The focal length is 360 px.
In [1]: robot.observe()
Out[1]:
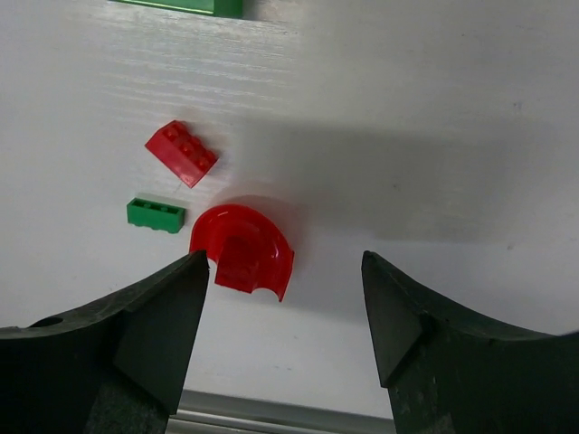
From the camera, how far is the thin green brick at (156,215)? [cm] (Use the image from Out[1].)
Somewhere near 15.9 centimetres.
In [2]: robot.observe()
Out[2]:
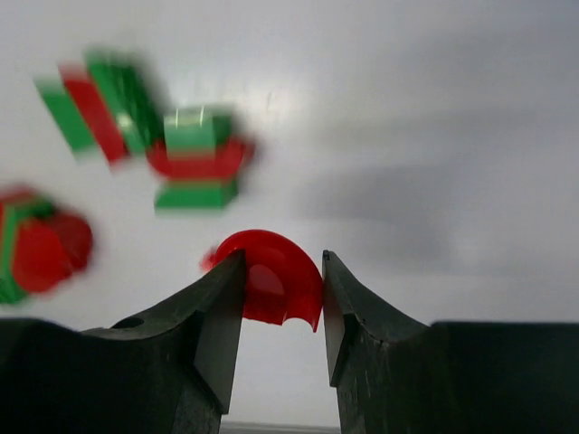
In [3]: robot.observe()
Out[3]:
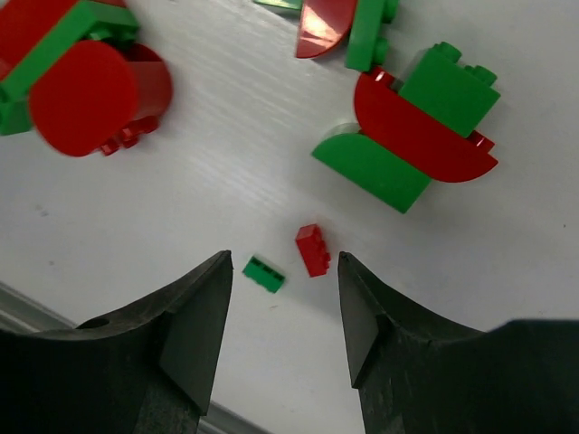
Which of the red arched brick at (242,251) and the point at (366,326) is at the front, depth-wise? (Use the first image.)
I'd say the red arched brick at (242,251).
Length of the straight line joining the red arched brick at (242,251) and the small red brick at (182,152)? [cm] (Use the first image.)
That's roughly 4.8 centimetres.
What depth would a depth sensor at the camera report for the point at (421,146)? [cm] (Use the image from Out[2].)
It's about 22.4 centimetres away.
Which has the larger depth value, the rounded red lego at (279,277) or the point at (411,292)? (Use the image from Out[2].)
The point at (411,292), I'd say.
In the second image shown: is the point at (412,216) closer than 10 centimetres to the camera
Nope
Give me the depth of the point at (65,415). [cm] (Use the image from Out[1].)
The point at (65,415) sits about 6.3 centimetres away.
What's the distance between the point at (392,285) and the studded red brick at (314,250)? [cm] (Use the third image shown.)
About 5.2 centimetres.
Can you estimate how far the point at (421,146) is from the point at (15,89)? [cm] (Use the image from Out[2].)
Just about 28.3 centimetres.
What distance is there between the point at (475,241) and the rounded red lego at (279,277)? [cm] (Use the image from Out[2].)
Estimated: 15.7 centimetres.
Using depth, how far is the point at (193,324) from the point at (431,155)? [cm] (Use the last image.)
About 10.6 centimetres apart.
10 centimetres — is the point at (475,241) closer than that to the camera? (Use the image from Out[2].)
Nope
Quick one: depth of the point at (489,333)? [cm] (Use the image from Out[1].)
6.7 centimetres, roughly.
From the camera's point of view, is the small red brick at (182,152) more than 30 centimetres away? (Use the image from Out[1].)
Nope
